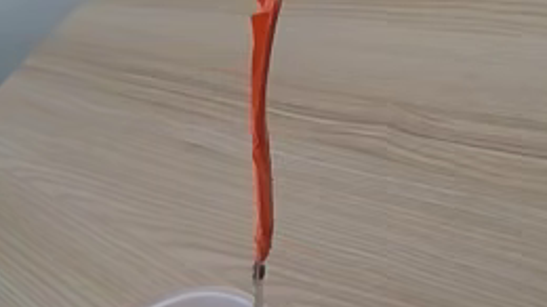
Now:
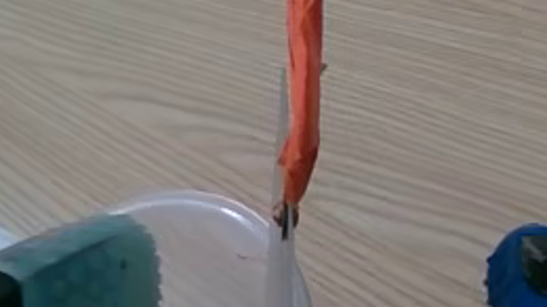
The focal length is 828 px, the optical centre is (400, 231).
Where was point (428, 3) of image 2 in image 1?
[416, 170]
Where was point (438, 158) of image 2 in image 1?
[415, 285]
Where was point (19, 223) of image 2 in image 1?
out of view
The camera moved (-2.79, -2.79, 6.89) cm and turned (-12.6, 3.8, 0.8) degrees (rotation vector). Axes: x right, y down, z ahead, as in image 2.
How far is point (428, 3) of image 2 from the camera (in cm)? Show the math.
Match in image 1: (416, 170)
Lens distortion: small
With the camera's turn undone = (416, 170) rotated by (12.6, -3.8, -0.8) degrees = (358, -19)
Parallax in x = 358 - 428 = -70 px
Pixels from centre = 358 - 400 = -42 px
Depth = (focal length * move right - pixels from centre * move ahead) / parallax = (828 * (-2.79) - (-42) * 6.89) / (-70) = (-2310.12 - (-289.38)) / (-70) = -2020.74 / (-70) = 28.9 cm
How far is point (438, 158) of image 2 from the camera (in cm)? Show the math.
Match in image 1: (415, 285)
Lens distortion: small
With the camera's turn undone = (415, 285) rotated by (12.6, -3.8, -0.8) degrees = (359, 102)
Parallax in x = 359 - 438 = -79 px
Pixels from centre = 359 - 400 = -41 px
Depth = (focal length * move right - pixels from centre * move ahead) / parallax = (828 * (-2.79) - (-41) * 6.89) / (-79) = (-2310.12 - (-282.49)) / (-79) = -2027.63 / (-79) = 25.7 cm
